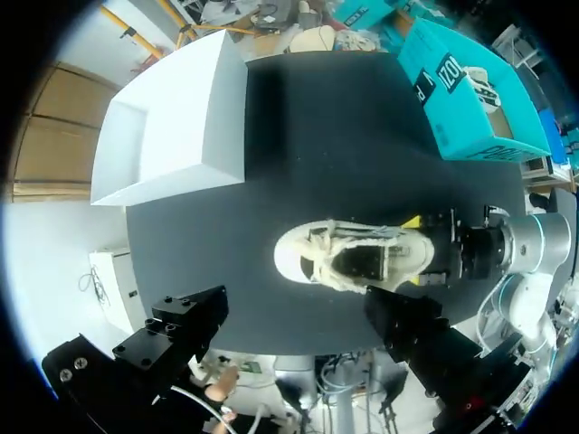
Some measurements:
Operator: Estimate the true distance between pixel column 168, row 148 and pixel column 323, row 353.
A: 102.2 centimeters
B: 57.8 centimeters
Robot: B
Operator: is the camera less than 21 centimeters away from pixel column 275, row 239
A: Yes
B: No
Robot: B
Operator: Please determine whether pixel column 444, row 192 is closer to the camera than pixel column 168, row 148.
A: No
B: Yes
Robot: B
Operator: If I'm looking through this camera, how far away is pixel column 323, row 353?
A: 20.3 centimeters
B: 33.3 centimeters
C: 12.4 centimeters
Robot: B
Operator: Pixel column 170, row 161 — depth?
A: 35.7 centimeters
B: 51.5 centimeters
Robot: A
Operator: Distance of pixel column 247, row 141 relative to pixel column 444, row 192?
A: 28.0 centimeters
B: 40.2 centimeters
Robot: B
